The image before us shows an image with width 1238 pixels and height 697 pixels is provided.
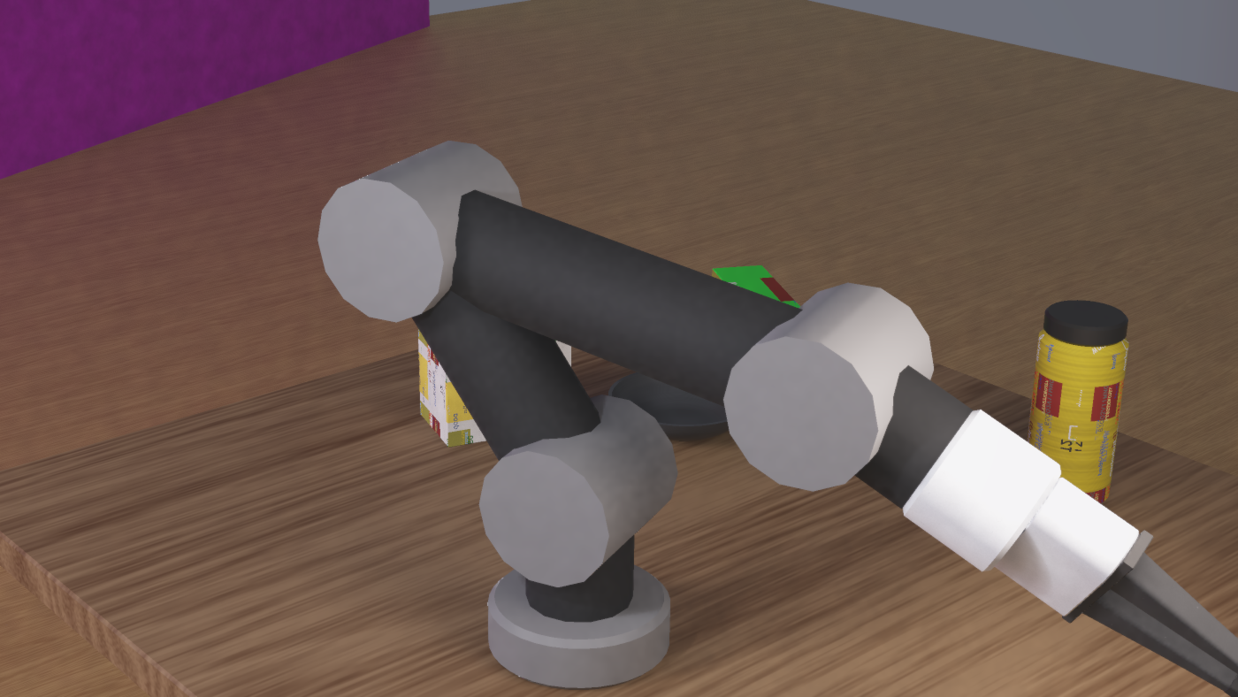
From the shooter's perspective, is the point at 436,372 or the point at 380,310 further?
the point at 436,372

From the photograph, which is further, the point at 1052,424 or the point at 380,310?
the point at 1052,424

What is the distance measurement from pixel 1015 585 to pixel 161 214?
3606mm

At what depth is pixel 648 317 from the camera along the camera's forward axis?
0.992 metres

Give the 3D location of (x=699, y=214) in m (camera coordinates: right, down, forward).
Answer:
(0.204, -0.338, 4.567)

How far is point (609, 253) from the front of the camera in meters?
1.016

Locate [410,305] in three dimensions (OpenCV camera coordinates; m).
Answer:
(-0.121, -0.025, 1.048)

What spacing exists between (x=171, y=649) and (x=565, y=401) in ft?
0.973

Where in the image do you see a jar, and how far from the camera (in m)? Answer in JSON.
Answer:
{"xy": [1080, 391], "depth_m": 1.276}

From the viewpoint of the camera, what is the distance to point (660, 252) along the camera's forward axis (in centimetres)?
428.8

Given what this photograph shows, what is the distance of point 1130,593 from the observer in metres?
0.931

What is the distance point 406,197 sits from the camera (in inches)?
40.33

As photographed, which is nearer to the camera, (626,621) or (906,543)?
(626,621)

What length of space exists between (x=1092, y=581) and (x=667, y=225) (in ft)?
11.750

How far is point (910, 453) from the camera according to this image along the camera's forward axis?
944 millimetres

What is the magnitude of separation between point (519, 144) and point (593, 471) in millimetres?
4163

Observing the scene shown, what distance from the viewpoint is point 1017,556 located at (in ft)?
3.147

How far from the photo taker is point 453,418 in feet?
4.569
